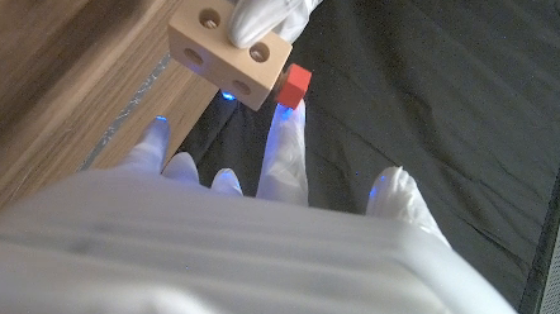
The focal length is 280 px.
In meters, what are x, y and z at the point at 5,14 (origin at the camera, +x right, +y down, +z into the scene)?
(-0.155, -0.074, 0.143)

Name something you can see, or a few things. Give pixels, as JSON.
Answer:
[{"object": "bright red screw", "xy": [290, 85]}]

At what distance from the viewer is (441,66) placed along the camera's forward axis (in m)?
0.75

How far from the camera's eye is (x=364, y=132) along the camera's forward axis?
669mm

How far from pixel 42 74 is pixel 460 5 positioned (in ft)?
3.13

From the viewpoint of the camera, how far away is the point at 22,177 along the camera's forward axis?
219mm

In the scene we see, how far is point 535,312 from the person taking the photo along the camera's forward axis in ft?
2.23

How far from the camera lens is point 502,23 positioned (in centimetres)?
82.1

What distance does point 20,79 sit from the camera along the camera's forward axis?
6.79 inches

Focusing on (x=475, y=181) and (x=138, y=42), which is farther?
(x=475, y=181)

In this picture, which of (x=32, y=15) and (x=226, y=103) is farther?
(x=226, y=103)

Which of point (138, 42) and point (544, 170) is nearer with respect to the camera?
point (138, 42)

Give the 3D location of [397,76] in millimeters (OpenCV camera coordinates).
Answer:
(282, -183, 716)

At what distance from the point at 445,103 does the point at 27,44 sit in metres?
0.80

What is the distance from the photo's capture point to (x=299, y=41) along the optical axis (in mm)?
678

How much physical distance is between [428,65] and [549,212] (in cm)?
42.3

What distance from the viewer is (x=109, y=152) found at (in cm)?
32.8

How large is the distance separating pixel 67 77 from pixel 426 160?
70.0cm
